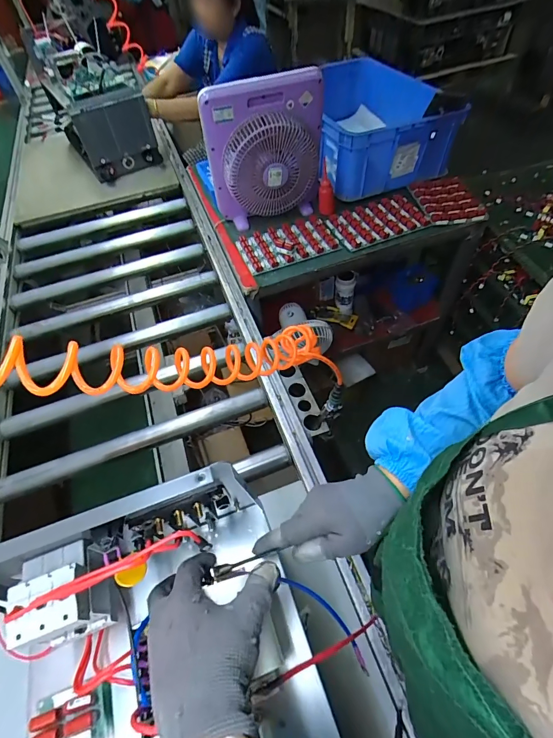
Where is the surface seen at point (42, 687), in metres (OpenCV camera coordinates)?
(-0.220, 0.299, 0.344)

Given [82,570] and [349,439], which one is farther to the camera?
[349,439]

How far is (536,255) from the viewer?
1022 mm

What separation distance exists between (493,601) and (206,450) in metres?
1.06

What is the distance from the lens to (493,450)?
0.24 m

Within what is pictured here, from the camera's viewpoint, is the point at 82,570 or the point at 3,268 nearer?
the point at 82,570

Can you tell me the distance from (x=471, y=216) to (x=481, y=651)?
3.725 ft

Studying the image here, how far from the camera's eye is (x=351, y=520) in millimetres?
369

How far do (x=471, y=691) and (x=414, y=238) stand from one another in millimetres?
1053

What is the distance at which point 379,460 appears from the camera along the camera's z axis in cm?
40.8

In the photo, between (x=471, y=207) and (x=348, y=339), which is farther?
(x=348, y=339)

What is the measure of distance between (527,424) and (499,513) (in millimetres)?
58

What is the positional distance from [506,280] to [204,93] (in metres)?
1.00

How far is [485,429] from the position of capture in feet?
0.87

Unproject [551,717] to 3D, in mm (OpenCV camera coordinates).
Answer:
(126, 160, 168)

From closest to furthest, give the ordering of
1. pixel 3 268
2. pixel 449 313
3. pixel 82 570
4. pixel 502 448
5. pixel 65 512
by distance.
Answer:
pixel 502 448 → pixel 82 570 → pixel 65 512 → pixel 3 268 → pixel 449 313

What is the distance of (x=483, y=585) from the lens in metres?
0.21

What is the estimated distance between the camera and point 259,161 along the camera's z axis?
3.103 feet

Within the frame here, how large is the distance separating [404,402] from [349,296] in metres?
0.63

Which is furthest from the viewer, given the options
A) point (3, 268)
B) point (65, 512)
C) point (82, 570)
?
point (3, 268)

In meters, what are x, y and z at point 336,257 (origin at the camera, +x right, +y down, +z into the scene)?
(0.165, -0.308, 1.009)

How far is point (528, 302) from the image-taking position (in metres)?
1.08

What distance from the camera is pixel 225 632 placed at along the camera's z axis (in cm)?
26.7
